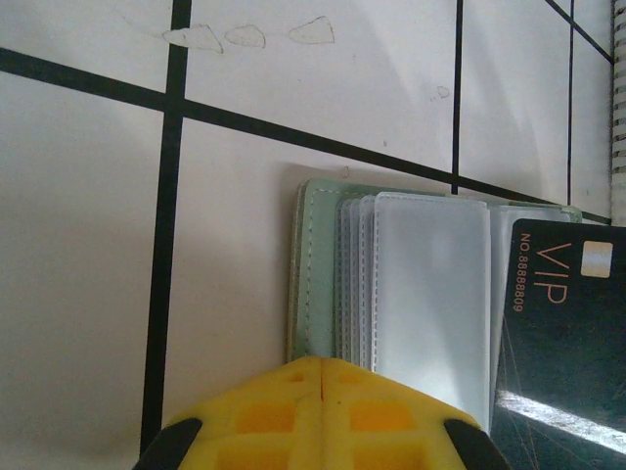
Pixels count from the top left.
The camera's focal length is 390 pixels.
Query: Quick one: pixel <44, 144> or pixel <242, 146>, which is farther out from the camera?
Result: Pixel <242, 146>
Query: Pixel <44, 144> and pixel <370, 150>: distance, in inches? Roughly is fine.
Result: About 3 inches
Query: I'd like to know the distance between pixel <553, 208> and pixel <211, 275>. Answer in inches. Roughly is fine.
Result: About 5 inches
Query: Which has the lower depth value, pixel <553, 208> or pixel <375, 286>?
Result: Pixel <375, 286>
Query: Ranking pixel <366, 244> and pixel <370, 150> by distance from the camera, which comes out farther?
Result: Pixel <370, 150>
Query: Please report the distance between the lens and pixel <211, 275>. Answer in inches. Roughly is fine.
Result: About 3 inches
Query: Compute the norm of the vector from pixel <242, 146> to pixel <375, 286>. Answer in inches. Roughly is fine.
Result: About 2 inches
